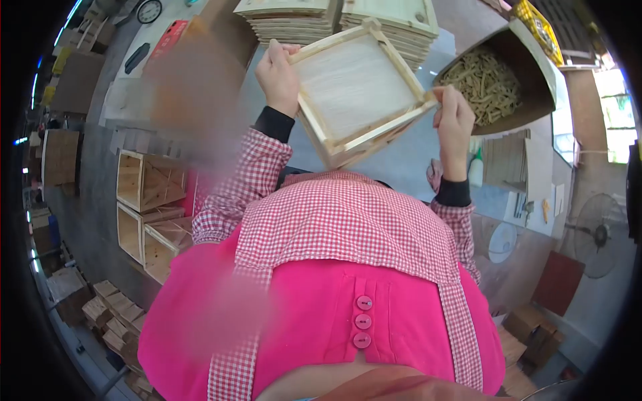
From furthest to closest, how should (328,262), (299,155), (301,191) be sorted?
(299,155) → (301,191) → (328,262)

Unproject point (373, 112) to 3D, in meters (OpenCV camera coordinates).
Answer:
(0.073, -0.131, 0.316)

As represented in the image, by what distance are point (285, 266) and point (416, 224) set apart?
14.3 cm

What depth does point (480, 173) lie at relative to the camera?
615 mm

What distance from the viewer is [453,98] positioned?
243 millimetres

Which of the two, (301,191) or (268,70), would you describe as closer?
(301,191)

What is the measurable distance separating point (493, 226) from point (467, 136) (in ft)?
4.040

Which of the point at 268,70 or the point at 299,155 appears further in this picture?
the point at 299,155

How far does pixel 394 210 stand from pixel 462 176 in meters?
0.168

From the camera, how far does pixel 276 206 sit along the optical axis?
207 mm

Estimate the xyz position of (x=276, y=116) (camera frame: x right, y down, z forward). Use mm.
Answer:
(-80, -115, 293)

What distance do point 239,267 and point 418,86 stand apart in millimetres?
358

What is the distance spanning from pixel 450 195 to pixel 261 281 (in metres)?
0.303

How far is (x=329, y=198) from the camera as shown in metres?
0.210

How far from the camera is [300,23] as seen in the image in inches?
16.59

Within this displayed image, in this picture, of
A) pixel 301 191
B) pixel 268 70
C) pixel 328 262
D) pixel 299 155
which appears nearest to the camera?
pixel 328 262

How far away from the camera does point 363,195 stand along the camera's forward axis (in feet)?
0.742

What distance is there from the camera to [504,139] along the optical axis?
547mm

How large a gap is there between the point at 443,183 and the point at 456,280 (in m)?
0.193

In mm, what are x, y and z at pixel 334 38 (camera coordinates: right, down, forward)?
(10, -273, 294)

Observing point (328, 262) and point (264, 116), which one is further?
point (264, 116)

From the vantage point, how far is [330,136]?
314 mm

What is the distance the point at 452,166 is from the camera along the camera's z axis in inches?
11.07
